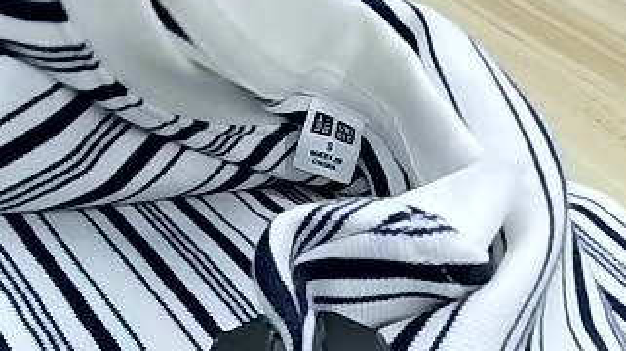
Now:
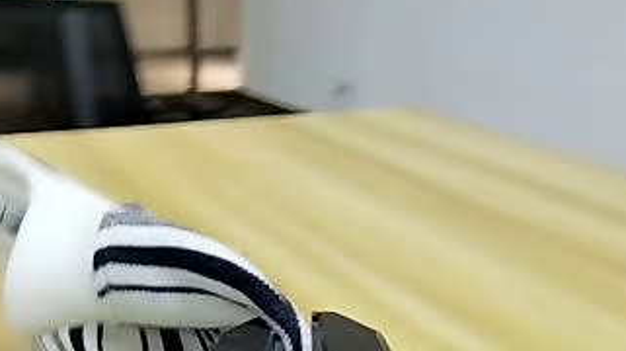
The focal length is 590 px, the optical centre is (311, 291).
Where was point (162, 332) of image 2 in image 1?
moved
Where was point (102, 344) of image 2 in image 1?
moved
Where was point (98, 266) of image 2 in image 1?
moved
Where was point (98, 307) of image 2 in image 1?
moved
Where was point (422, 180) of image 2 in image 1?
out of view
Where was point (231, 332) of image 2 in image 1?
on the gripper
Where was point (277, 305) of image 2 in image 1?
on the gripper
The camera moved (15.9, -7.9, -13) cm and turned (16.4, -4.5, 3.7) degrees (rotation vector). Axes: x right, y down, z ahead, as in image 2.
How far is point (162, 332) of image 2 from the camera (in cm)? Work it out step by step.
In image 1: it moved, so can't triangulate
Depth by eye ≈ 11.1 cm
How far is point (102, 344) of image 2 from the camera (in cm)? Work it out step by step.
In image 1: it moved, so can't triangulate
Depth by eye ≈ 11.8 cm
